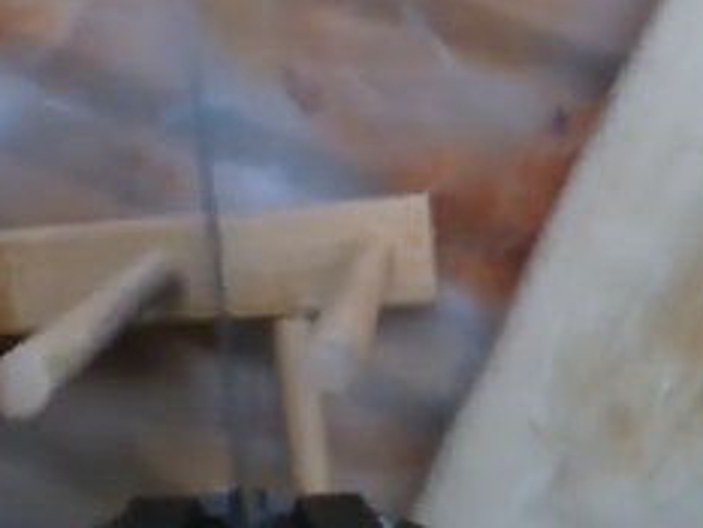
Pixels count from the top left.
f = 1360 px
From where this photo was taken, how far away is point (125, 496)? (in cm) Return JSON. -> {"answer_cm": 30.3}
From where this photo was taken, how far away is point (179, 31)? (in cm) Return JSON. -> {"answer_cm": 28.6}
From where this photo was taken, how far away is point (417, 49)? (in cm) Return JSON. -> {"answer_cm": 28.3}
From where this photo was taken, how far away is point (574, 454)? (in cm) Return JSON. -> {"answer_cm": 27.6}
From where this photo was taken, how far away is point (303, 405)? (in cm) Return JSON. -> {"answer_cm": 29.4}
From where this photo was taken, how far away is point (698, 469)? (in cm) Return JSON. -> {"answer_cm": 27.5}
